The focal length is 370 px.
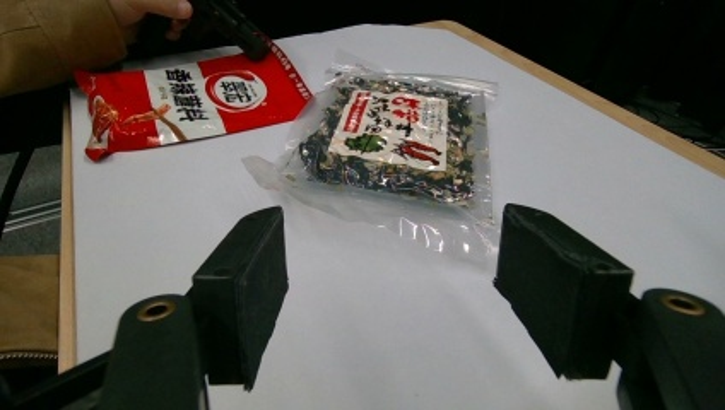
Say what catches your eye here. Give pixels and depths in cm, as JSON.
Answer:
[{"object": "red packet", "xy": [187, 98], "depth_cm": 38.6}, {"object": "sleeve", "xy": [52, 33], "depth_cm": 35.8}, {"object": "bag", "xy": [397, 135], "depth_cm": 33.4}]

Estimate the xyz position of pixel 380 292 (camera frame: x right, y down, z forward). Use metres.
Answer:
(0.012, 0.056, 0.237)

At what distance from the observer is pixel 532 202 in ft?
0.991

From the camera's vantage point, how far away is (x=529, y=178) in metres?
0.323

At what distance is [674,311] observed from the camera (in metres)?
0.062

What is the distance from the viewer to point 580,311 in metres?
0.070

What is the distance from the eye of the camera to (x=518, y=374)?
0.666 ft

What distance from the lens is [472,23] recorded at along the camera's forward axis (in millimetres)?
1422

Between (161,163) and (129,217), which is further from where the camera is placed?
(161,163)

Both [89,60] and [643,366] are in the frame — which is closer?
[643,366]

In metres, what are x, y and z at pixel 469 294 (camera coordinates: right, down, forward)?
(0.069, 0.057, 0.238)

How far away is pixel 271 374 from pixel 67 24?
0.394 meters

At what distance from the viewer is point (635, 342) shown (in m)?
0.064

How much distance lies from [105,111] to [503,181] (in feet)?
1.233

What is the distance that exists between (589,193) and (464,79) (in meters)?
0.191

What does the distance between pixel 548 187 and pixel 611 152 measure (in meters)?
0.096

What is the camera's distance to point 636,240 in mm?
278

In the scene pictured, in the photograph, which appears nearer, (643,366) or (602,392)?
(643,366)
